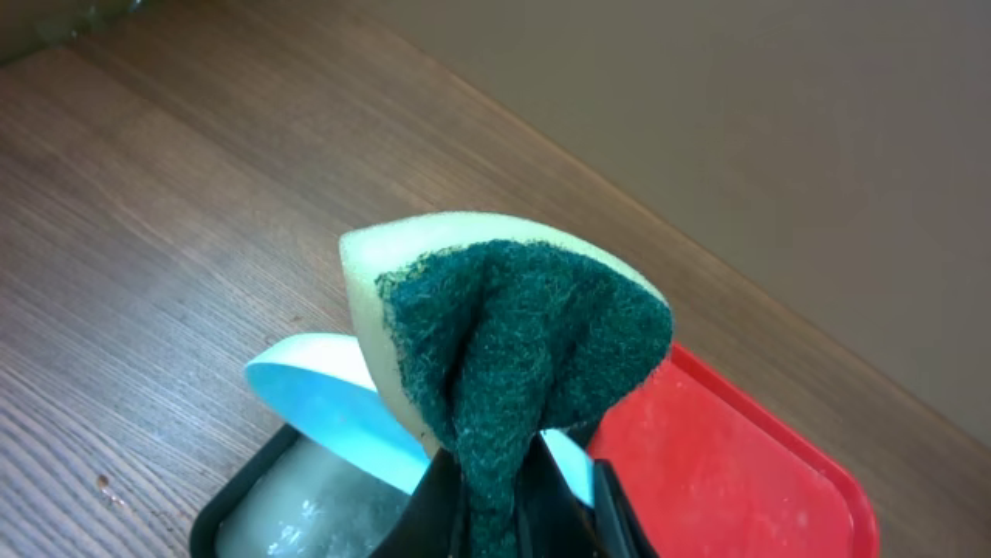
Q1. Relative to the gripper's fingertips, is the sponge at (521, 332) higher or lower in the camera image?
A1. Higher

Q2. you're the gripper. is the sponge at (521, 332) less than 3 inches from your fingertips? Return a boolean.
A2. True

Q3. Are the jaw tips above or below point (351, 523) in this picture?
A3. Above

